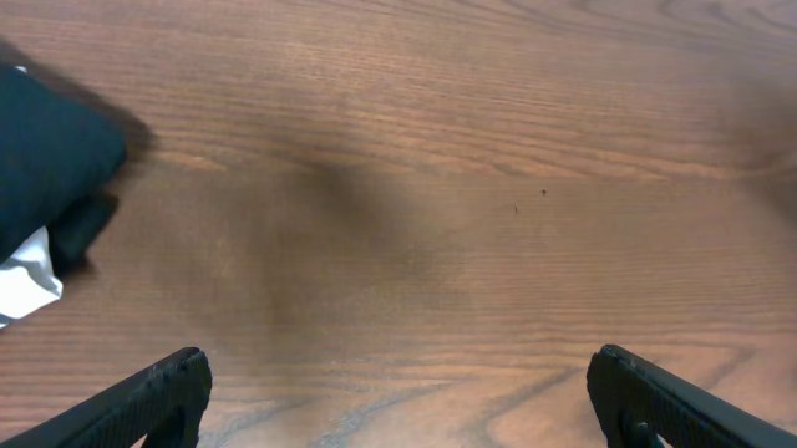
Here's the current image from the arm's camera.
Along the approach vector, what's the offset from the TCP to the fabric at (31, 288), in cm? roughly 11.7 centimetres
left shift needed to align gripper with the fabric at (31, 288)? yes
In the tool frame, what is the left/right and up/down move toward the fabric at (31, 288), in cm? left: 21.0 centimetres, then down: 6.0 centimetres
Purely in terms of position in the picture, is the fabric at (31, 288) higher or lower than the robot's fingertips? higher
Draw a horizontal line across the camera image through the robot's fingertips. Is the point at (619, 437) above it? no
